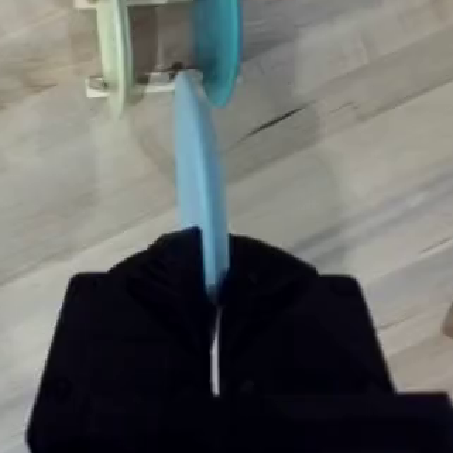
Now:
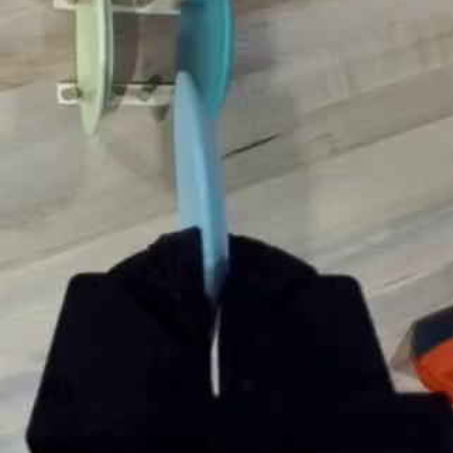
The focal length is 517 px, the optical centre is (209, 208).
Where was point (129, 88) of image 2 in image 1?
[152, 76]
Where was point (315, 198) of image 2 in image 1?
[345, 166]
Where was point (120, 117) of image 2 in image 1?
[146, 105]
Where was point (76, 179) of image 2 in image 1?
[112, 169]
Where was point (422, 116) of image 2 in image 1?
[446, 73]
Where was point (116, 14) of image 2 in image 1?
[132, 8]
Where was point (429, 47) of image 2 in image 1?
[446, 2]
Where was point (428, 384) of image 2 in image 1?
out of view
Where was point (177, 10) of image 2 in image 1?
out of view
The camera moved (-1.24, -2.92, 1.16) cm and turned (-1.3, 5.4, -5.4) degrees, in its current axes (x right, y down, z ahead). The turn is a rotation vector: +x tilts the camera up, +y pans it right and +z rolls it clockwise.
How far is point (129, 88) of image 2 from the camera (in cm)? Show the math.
In image 1: (152, 76)
Lens distortion: small
Corrected for the turn = (152, 76) rotated by (1.3, -5.4, 5.4) degrees = (115, 54)
Shift in y = 54 - 88 = -34 px
Pixels from centre = 54 - 208 = -154 px
Depth = (focal length · move down - pixels from centre · move ahead) / shift = (517 · (-2.92) - (-154) · 1.16) / (-34) = (-1509.64 - (-178.64)) / (-34) = -1331 / (-34) = 39.1 cm
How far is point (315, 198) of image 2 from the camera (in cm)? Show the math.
In image 1: (345, 166)
Lens distortion: small
Corrected for the turn = (345, 166) rotated by (1.3, -5.4, 5.4) degrees = (298, 166)
Shift in y = 166 - 198 = -32 px
Pixels from centre = 166 - 208 = -42 px
Depth = (focal length · move down - pixels from centre · move ahead) / shift = (517 · (-2.92) - (-42) · 1.16) / (-32) = (-1509.64 - (-48.72)) / (-32) = -1460.92 / (-32) = 45.7 cm
